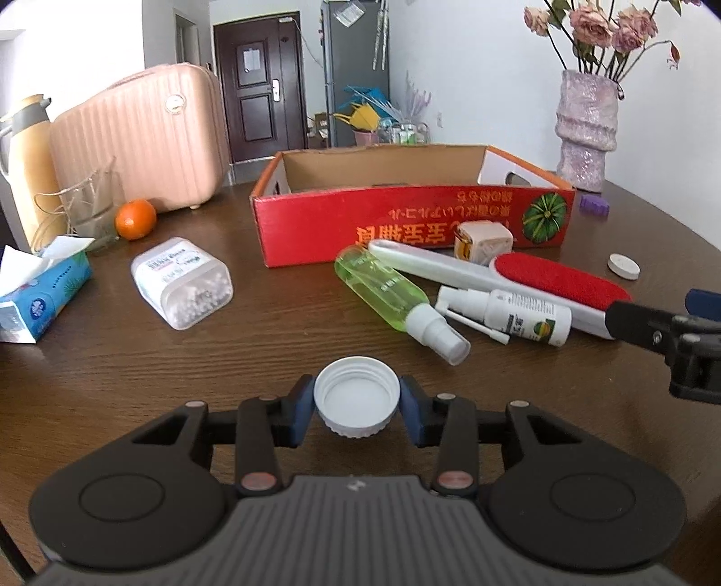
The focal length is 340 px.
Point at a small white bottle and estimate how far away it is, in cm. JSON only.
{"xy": [518, 315], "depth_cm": 20.8}
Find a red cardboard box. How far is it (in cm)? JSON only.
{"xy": [406, 221], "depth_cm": 29.9}
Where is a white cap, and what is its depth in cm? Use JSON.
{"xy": [357, 396], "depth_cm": 14.5}
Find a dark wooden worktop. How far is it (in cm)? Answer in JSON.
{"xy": [134, 360], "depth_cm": 21.6}
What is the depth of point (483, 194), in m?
0.288
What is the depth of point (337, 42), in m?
2.297
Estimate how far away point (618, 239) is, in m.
0.360
